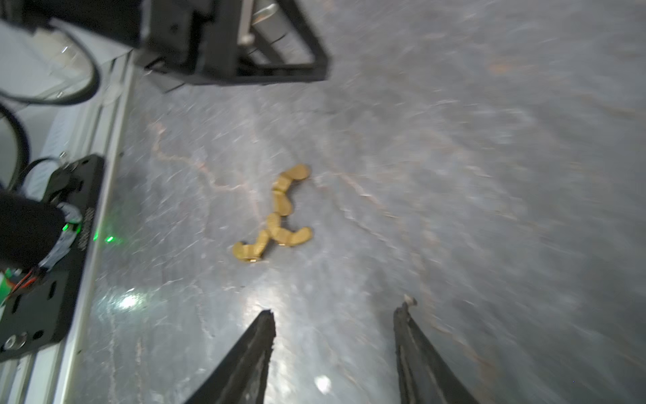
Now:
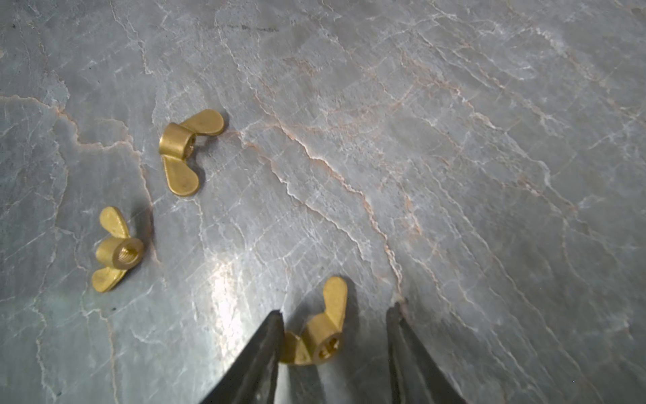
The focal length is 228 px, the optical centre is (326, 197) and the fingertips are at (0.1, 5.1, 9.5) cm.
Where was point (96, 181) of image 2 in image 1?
[227, 209]
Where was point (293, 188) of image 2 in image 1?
[351, 214]
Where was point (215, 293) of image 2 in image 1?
[304, 278]
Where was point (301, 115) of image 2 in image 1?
[354, 168]
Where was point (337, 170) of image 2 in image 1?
[379, 203]
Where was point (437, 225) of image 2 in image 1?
[446, 238]
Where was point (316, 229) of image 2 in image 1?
[366, 240]
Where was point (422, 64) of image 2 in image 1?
[434, 134]
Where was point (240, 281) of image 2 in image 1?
[320, 271]
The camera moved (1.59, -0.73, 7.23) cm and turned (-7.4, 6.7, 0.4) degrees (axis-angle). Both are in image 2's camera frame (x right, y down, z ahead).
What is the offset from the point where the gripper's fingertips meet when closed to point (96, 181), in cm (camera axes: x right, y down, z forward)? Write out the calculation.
In image 1: (227, 209)
Lens distortion: small
Without the rotation = (227, 209) rotated by (7.4, -6.7, -0.4) degrees = (193, 180)
Parallax in x = 193 - 96 = 97 px
Pixels from centre = 193 - 326 = -133 px
Depth = (focal length · move right - pixels from centre · move ahead) / parallax = (228 · 1.59 - (-133) · 7.23) / 97 = (362.52 - (-961.59)) / 97 = 1324.11 / 97 = 13.7 cm
Right of the camera = (x - centre x) · depth / focal length = (96 - 326) · 13.7 / 228 = -13.8 cm
Down from the camera = (y - centre y) · depth / focal length = (181 - 197) · 13.7 / 228 = -1.0 cm
From the fingertips = (right, down, depth) - fingertips = (-13.8, -1.0, 13.7) - (0.1, 5.1, 9.5) = (-13.9, -6.1, 4.2) cm
Between the fingers? no
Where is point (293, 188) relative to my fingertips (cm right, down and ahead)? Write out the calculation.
In image 1: (351, 214)
Lens distortion: small
Without the rotation = (351, 214) rotated by (7.4, -6.7, -0.4) degrees = (324, 184)
Parallax in x = 324 - 293 = 31 px
Pixels from centre = 324 - 326 = -2 px
Depth = (focal length · move right - pixels from centre · move ahead) / parallax = (228 · 1.59 - (-2) · 7.23) / 31 = (362.52 - (-14.46)) / 31 = 376.98 / 31 = 12.2 cm
Right of the camera = (x - centre x) · depth / focal length = (293 - 326) · 12.2 / 228 = -1.8 cm
Down from the camera = (y - centre y) · depth / focal length = (188 - 197) · 12.2 / 228 = -0.5 cm
From the fingertips = (right, down, depth) - fingertips = (-1.8, -0.5, 12.2) - (0.1, 5.1, 9.5) = (-1.9, -5.6, 2.7) cm
Between the fingers? no
